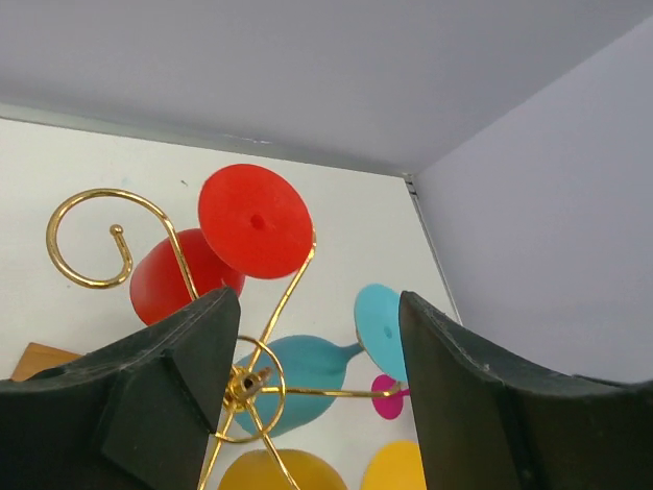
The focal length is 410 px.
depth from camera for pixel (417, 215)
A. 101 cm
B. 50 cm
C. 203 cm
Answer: A
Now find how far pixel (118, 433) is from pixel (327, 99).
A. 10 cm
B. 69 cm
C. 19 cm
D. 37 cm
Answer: B
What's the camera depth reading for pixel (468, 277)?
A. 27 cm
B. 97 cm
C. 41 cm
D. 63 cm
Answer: B
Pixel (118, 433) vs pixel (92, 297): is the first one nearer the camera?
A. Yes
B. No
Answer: A
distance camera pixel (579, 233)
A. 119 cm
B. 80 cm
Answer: B
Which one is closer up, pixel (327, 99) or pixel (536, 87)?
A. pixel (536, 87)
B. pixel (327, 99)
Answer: B
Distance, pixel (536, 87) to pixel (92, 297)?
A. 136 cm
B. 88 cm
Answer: B
